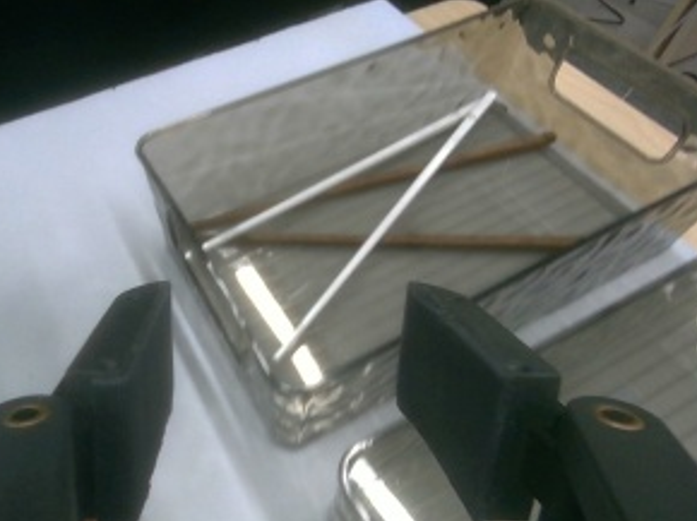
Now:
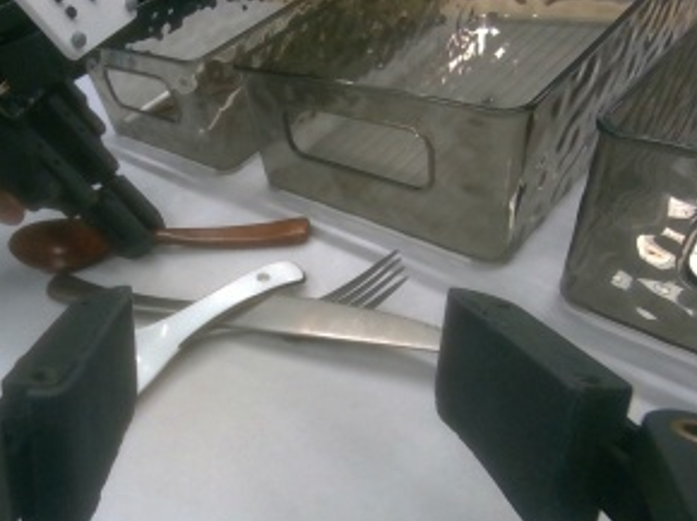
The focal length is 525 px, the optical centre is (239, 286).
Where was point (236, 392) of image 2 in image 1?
out of view
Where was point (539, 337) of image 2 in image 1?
on the gripper
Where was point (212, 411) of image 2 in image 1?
out of view
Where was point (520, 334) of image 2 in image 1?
on the gripper
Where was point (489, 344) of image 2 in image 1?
on the gripper
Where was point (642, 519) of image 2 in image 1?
on the gripper
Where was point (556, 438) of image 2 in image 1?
on the gripper
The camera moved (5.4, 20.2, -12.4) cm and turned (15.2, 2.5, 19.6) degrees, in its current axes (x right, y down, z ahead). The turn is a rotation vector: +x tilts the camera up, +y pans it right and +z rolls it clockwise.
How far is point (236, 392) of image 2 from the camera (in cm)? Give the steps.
In image 1: out of view, so can't triangulate
Depth by eye ≈ 22.0 cm
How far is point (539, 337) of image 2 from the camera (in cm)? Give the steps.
In image 1: it moves with the camera, so can't triangulate
Depth by eye ≈ 7.9 cm
